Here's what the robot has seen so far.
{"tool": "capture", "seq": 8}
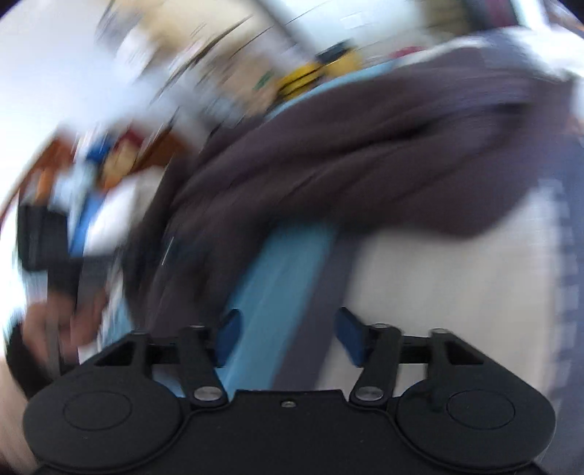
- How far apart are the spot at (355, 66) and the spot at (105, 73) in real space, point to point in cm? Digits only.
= 158.3
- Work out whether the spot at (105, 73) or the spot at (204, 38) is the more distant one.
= spot at (204, 38)
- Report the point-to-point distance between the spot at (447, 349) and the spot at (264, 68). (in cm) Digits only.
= 171.5
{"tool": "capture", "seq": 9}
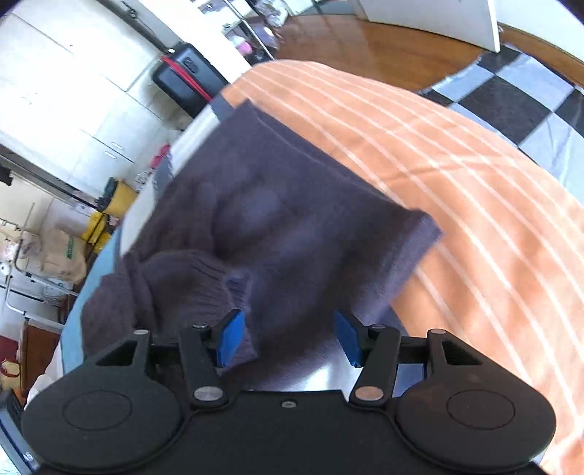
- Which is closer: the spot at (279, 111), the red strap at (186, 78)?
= spot at (279, 111)
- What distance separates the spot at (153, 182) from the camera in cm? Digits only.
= 54.4
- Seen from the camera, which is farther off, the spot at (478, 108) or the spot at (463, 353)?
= spot at (478, 108)
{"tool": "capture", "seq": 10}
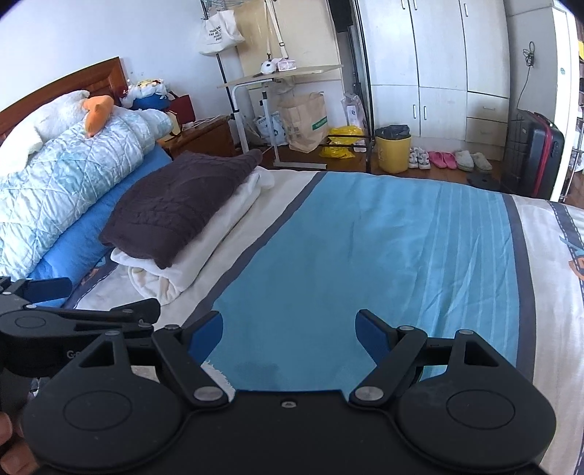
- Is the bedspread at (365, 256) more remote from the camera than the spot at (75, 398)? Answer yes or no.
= yes
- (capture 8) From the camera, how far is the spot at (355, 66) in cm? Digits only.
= 109.2
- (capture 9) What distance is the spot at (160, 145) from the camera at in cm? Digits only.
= 165.6
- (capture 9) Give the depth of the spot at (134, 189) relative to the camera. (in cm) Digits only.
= 158.3
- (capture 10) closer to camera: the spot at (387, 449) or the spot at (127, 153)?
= spot at (387, 449)
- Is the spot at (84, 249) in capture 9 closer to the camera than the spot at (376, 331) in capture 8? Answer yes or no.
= no
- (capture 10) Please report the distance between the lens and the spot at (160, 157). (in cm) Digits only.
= 69.1
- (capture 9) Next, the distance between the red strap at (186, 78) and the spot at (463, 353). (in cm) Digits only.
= 118.6
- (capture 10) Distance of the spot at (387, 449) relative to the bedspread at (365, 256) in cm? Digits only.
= 43.6
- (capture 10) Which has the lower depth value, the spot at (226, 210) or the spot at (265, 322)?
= spot at (265, 322)
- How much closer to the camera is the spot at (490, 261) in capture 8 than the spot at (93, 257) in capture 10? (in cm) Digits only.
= 46.8
